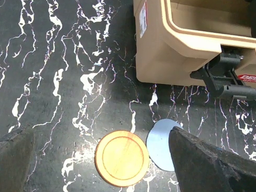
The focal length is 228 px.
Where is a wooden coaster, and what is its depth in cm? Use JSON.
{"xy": [122, 158], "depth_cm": 36.9}
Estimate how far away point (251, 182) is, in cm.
6.7
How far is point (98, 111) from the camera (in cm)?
39.3
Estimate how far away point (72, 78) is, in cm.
40.4
